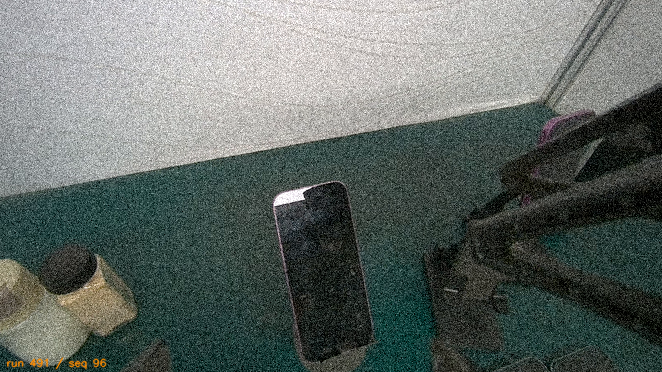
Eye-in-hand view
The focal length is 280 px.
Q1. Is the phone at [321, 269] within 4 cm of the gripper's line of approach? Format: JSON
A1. {"result": false}

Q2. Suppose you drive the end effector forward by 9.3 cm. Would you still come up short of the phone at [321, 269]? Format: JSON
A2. {"result": true}

